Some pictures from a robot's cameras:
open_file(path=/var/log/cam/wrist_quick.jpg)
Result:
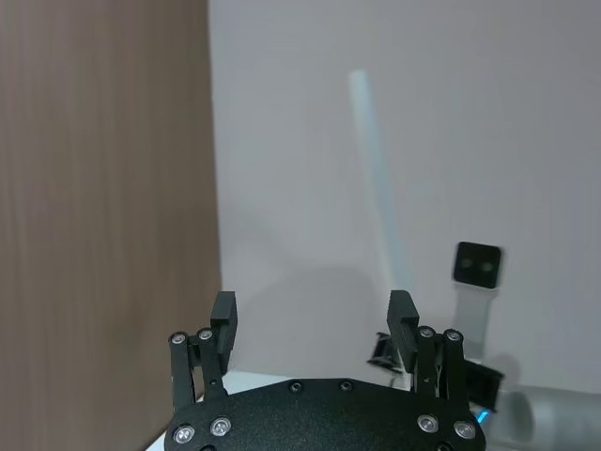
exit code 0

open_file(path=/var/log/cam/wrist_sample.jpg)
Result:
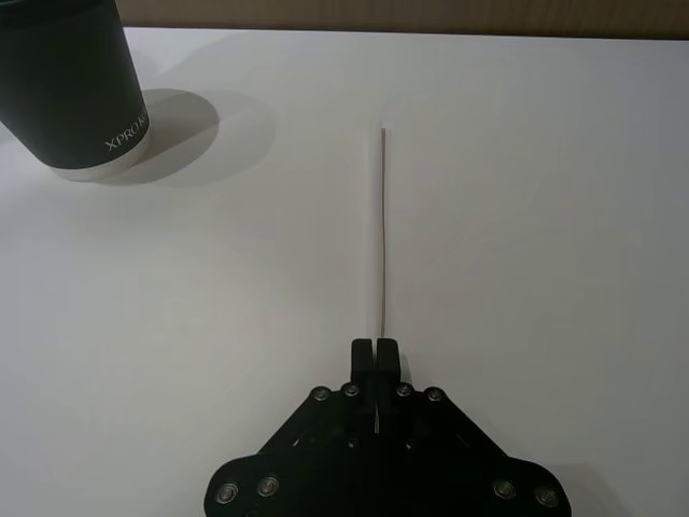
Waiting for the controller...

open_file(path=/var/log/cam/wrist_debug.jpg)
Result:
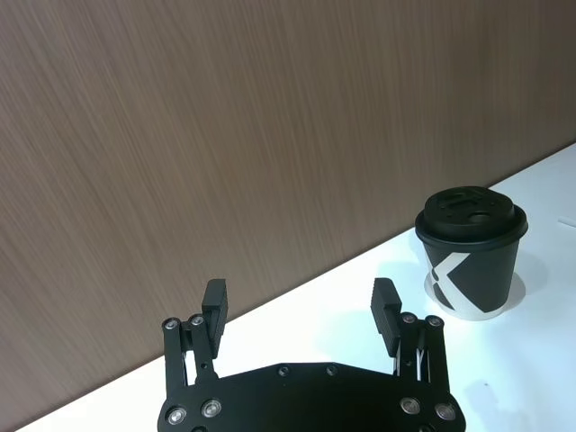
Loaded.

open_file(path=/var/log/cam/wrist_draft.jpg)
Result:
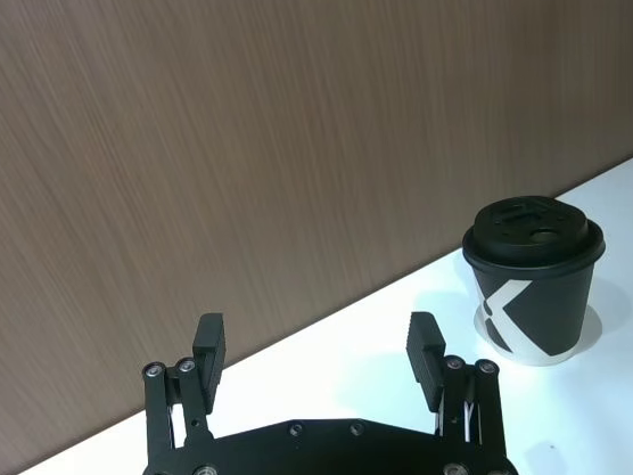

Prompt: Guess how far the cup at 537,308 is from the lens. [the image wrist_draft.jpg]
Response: Estimated at 30.7 cm.

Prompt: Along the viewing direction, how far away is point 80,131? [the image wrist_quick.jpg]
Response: Point 80,131 sits about 47.8 cm away.

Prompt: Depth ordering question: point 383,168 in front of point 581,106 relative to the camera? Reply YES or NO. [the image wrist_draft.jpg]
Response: YES.

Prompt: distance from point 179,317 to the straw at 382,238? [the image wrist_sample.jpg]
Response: 10.5 cm or so.

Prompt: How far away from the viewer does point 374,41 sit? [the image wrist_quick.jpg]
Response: 68.6 cm or so.

